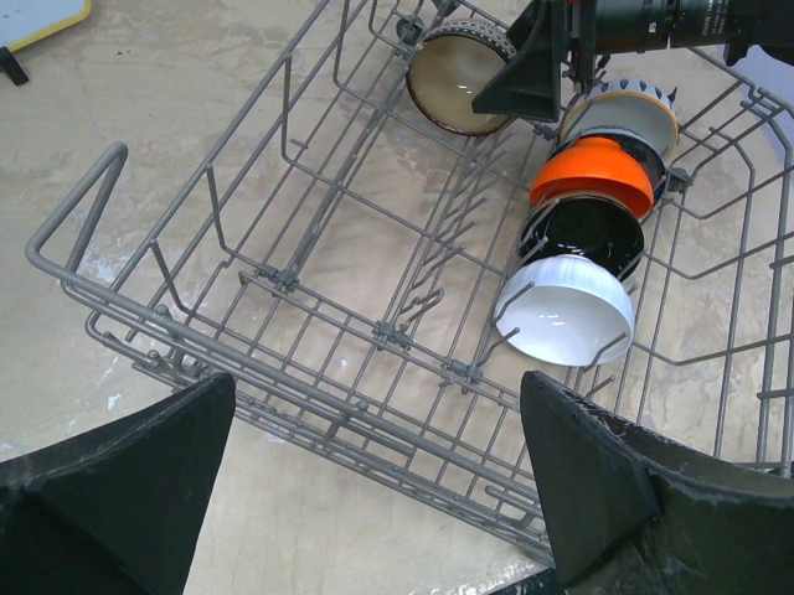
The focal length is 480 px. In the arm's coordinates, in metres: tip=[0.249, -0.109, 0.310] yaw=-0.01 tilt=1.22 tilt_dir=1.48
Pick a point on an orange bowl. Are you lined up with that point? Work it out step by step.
Orange bowl: at (593, 166)
Spot straight below the gripper: (313, 454)
Error right in the picture ≈ 0.217 m
Error up in the picture ≈ 0.235 m
Picture right, in the arm's axes = (cos(yaw), sin(yaw)) = (cos(-0.01), sin(-0.01)) = (1.000, -0.010)
Picture up, in the arm's axes = (-sin(yaw), cos(yaw)) = (0.010, 1.000)
Move = error right · picture right + error up · picture up = 0.217 · (1.000, -0.010) + 0.235 · (0.010, 1.000) = (0.219, 0.233) m
Target = tip + move = (0.249, -0.109) + (0.219, 0.233) = (0.468, 0.124) m
Distance to move = √(0.219² + 0.233²) = 0.320 m
Lined up (within 0.02 m)? 0.320 ≥ 0.02, so no
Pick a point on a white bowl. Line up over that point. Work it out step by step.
White bowl: at (577, 309)
Spot straight below the gripper: (313, 454)
Error right in the picture ≈ 0.213 m
Error up in the picture ≈ 0.118 m
Picture right, in the arm's axes = (cos(yaw), sin(yaw)) = (cos(-0.01), sin(-0.01)) = (1.000, -0.010)
Picture up, in the arm's axes = (-sin(yaw), cos(yaw)) = (0.010, 1.000)
Move = error right · picture right + error up · picture up = 0.213 · (1.000, -0.010) + 0.118 · (0.010, 1.000) = (0.214, 0.116) m
Target = tip + move = (0.249, -0.109) + (0.214, 0.116) = (0.463, 0.007) m
Distance to move = √(0.214² + 0.116²) = 0.243 m
Lined up to begin with (within 0.02 m)? 0.243 ≥ 0.02, so no
